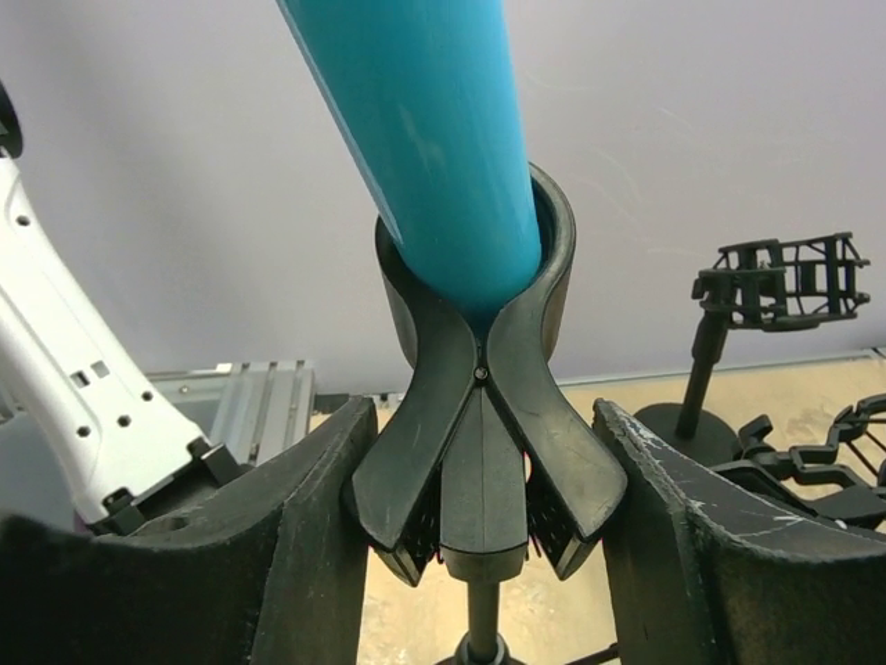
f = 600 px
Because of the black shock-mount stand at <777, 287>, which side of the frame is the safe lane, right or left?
left
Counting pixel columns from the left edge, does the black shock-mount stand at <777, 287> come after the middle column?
yes
